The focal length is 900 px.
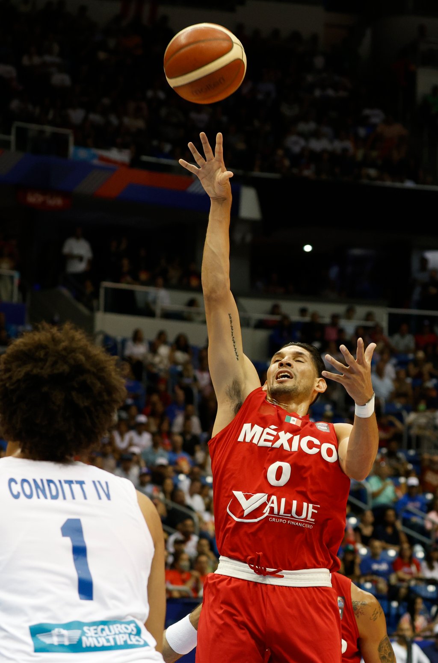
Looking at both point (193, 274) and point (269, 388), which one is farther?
point (193, 274)

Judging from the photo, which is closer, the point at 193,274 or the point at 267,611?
the point at 267,611

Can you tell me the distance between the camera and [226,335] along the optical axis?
15.5 ft

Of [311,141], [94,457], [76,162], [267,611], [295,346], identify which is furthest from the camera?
[311,141]

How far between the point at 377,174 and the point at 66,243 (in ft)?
26.3

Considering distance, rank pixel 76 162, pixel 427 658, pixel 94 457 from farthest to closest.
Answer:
pixel 76 162 > pixel 94 457 > pixel 427 658

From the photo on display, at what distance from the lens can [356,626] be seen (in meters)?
4.96

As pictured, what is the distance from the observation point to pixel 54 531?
259cm

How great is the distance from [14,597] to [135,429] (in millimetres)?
11493

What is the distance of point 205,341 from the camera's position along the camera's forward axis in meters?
19.3

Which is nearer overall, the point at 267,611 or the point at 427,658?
the point at 267,611

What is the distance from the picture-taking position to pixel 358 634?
4.99 metres

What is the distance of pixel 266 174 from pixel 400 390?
6453mm

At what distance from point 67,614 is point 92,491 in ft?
1.28

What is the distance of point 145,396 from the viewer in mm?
15773

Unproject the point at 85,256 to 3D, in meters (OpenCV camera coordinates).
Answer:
(-2.87, -1.61, 19.45)

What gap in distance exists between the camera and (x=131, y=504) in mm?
2797

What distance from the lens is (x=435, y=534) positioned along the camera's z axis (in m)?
13.3

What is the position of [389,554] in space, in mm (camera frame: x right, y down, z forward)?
(2315, 3025, 12227)

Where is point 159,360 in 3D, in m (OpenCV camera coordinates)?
(-1.08, 0.53, 16.48)

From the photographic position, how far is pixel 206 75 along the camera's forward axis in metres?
5.92

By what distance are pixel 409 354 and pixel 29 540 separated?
58.1 ft

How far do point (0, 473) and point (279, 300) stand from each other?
19.0 metres
